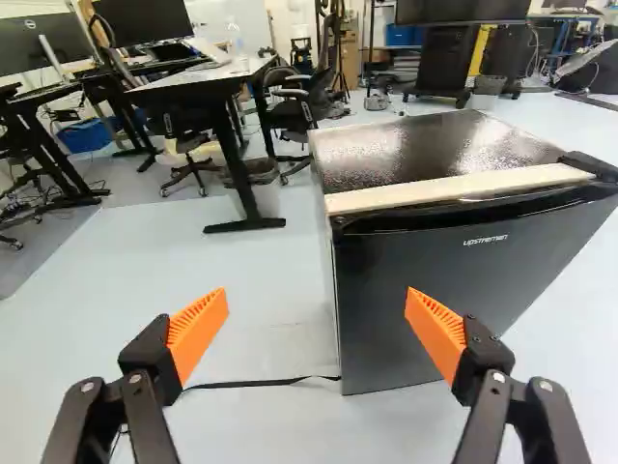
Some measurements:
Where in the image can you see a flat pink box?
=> Not in the image
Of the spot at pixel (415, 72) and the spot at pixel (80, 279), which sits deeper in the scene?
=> The spot at pixel (415, 72)
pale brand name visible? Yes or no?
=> Yes
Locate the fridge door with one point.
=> (425, 267)
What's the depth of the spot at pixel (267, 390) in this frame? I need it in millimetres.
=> 860 millimetres
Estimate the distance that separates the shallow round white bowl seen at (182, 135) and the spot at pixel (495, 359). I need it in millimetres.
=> No shallow round white bowl in view
